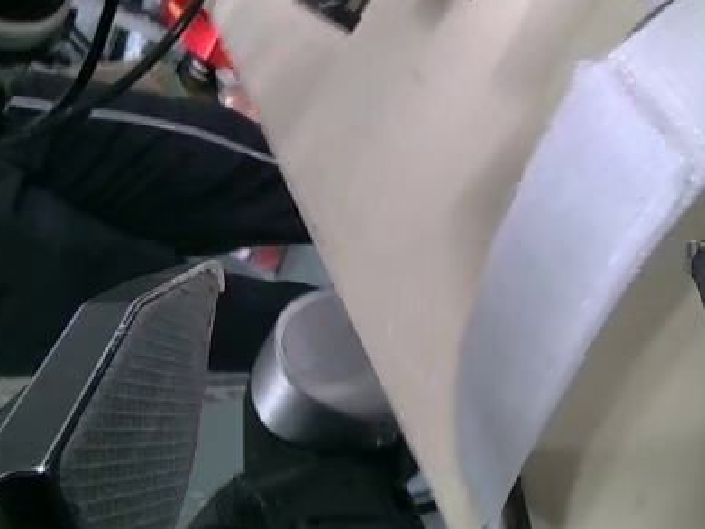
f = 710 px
Question: What's the depth to the surface at <179, 491>?
Options: 0.160 metres | 0.089 metres
Answer: 0.089 metres

Question: How much distance separates the camera from the surface at <85, 412>?
Options: 0.038 metres | 0.068 metres
Answer: 0.068 metres

Question: please estimate depth for the surface at <422, 419>
Options: 0.299 metres | 0.167 metres
Answer: 0.167 metres

Question: Looking at this photo, what's the depth of the surface at <633, 203>?
Options: 0.070 metres | 0.032 metres
Answer: 0.070 metres

Question: Could you check if the surface at <280, 87> is closer to the camera than 0.5 metres?
Options: Yes | No
Answer: Yes

